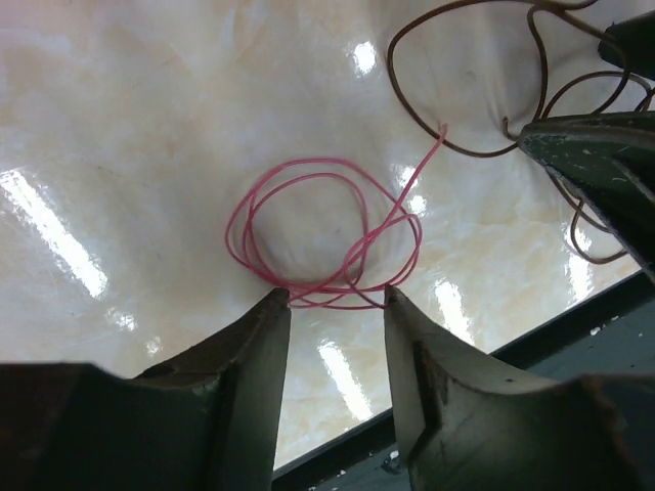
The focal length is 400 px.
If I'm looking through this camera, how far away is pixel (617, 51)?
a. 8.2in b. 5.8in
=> b
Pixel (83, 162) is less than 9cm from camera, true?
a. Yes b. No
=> b
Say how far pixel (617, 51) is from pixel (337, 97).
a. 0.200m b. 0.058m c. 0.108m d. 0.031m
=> c
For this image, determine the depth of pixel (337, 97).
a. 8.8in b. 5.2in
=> b
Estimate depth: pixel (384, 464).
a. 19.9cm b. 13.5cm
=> a
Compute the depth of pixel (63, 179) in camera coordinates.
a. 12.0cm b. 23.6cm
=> a
